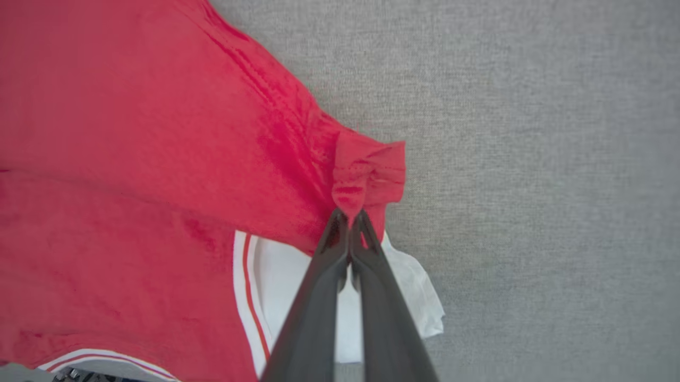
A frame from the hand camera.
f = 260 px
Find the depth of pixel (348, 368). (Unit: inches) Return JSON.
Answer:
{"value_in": 6.3}
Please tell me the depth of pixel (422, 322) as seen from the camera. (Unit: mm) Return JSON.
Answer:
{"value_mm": 140}
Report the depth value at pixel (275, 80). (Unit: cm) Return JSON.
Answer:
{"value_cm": 12.9}
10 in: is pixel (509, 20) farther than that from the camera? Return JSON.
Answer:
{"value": false}
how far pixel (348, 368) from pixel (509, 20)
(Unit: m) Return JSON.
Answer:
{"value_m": 0.216}
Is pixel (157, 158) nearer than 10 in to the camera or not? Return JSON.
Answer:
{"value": true}
